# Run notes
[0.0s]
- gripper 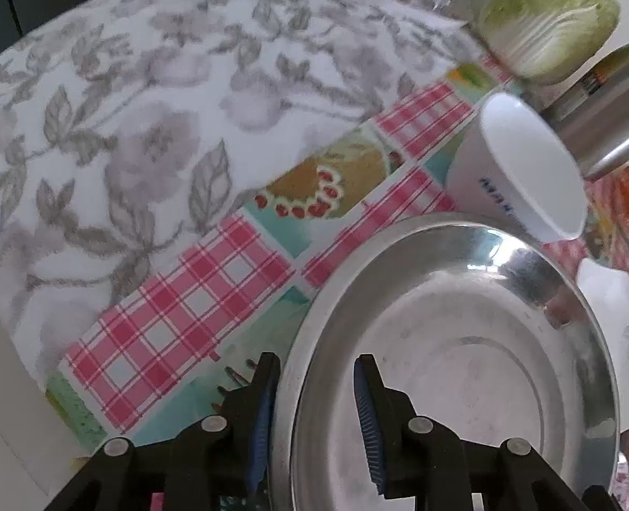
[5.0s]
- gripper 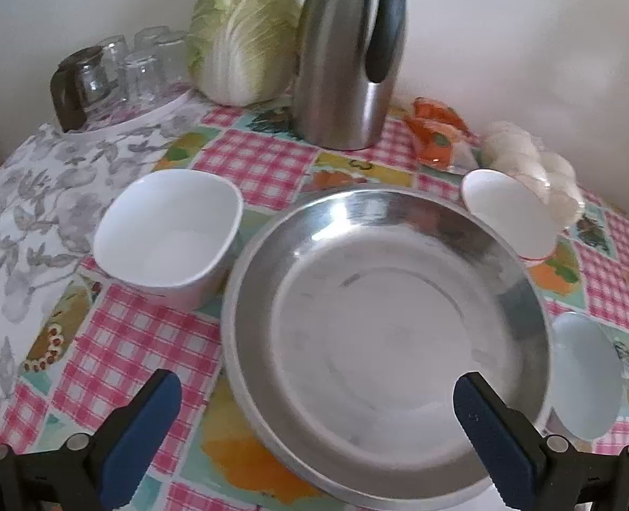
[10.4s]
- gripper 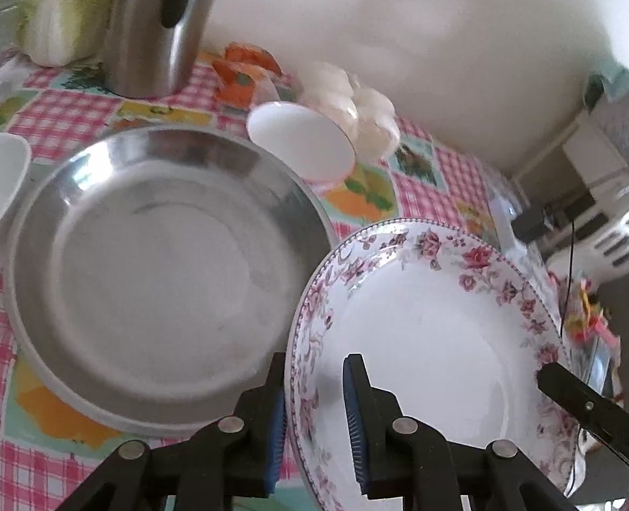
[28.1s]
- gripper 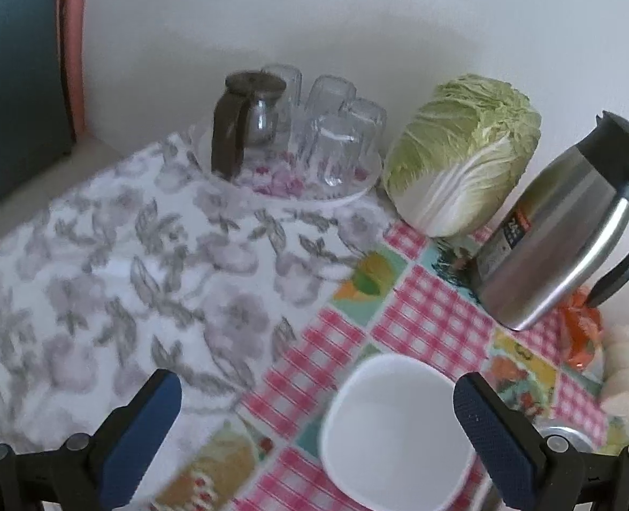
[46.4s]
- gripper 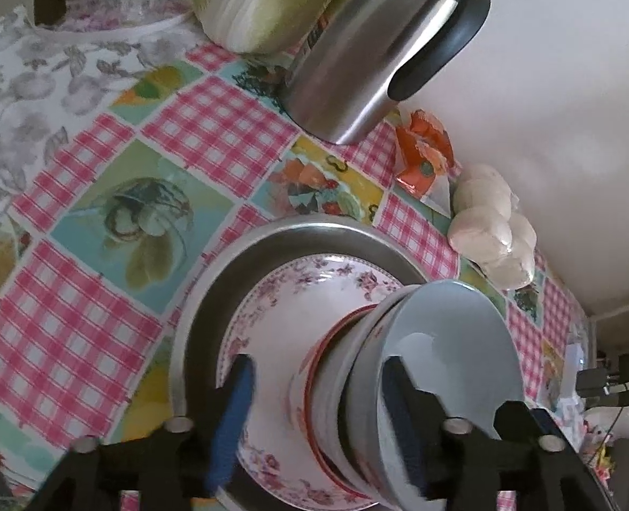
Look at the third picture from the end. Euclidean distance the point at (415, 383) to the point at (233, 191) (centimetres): 19.5
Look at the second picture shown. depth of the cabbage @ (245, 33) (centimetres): 31.3
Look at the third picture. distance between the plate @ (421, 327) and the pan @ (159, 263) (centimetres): 17.6
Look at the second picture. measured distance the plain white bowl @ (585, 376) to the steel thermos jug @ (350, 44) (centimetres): 39.7
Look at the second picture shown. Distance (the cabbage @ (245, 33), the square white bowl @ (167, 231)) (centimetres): 24.4
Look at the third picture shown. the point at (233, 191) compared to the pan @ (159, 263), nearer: pan @ (159, 263)
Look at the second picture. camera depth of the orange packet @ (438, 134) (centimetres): 35.9
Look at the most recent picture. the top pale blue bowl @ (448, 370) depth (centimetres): 15.4
